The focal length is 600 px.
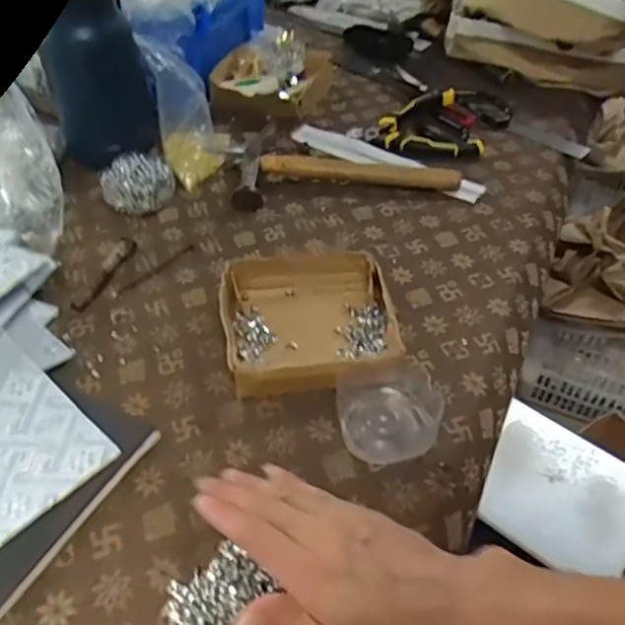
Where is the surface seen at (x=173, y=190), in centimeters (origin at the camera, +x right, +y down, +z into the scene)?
(-14.9, -13.0, 63.7)

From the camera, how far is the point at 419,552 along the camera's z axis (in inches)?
13.39

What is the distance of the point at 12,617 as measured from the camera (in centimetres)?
35.7

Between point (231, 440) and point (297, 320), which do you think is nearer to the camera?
point (231, 440)

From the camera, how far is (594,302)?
998mm

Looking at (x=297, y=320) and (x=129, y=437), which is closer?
(x=129, y=437)

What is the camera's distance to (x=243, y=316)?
0.516m

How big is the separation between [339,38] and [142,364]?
2.124 feet

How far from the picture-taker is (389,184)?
26.13 inches

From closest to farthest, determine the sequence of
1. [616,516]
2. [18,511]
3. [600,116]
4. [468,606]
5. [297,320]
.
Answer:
1. [468,606]
2. [18,511]
3. [297,320]
4. [616,516]
5. [600,116]

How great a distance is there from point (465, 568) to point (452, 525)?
0.073m

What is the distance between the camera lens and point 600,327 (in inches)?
40.17

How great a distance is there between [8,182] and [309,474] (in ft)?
1.355

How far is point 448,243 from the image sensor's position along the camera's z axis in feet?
1.950

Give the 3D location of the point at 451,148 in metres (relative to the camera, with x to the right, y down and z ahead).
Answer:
(0.164, -0.194, 0.705)

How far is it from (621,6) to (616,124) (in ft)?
2.288

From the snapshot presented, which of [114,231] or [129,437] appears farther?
[114,231]

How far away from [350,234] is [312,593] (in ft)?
1.207

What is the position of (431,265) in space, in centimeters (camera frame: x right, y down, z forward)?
(11.3, -4.5, 56.9)

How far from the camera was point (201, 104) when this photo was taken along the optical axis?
663 millimetres

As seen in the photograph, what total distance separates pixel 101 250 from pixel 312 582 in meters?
0.386

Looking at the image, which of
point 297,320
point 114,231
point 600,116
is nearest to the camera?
point 297,320

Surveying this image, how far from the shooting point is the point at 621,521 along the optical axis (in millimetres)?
796
